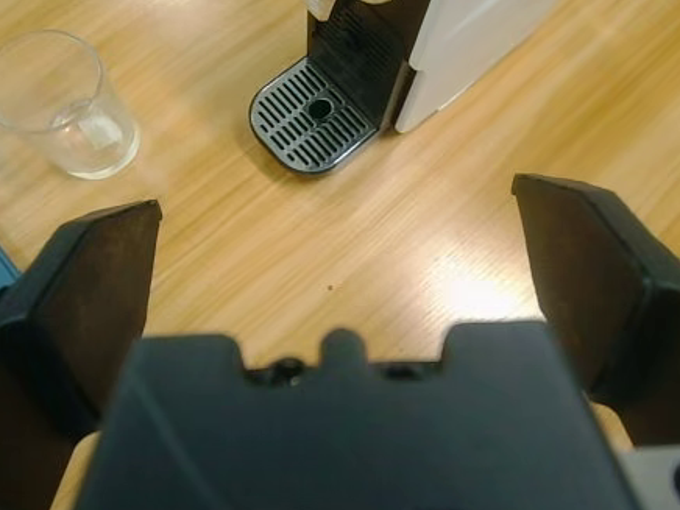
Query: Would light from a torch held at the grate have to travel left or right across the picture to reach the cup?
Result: left
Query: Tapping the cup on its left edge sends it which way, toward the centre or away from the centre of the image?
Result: toward the centre
